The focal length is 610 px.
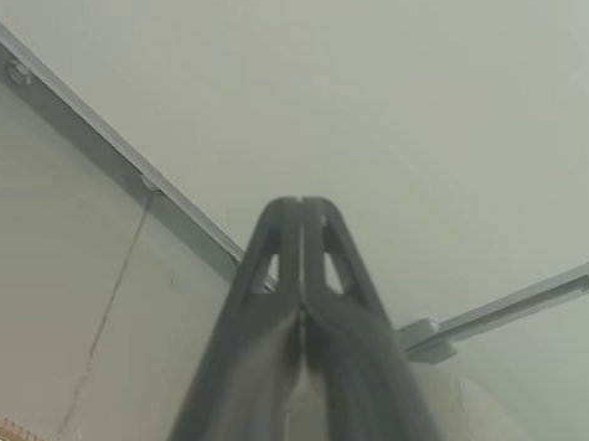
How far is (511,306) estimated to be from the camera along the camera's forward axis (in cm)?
101.4

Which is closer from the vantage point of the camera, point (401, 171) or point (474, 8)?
point (474, 8)

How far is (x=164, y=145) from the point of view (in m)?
0.820

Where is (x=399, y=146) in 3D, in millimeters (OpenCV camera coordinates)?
(143, -99, 802)

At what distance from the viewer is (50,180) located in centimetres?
78.5

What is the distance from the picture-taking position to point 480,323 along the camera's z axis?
104.6 cm

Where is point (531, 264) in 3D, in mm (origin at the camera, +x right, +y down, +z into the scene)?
(375, 69, 946)

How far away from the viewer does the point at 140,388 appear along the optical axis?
30.13 inches

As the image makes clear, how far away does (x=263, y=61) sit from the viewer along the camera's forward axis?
0.724 metres

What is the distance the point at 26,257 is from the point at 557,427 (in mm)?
1057

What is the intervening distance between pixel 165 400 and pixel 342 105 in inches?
17.19

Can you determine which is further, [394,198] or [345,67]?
[394,198]

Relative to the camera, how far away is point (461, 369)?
3.700 feet

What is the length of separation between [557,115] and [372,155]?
0.242 meters

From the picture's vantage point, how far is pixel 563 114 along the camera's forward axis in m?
0.756

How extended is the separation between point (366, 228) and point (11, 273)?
18.88 inches

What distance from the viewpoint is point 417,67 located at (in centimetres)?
72.1

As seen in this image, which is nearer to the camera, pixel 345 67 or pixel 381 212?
pixel 345 67

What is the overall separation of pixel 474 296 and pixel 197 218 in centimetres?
46.9

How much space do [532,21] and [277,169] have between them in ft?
1.231

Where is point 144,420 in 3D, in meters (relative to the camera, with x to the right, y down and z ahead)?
(-0.178, 0.240, 0.752)
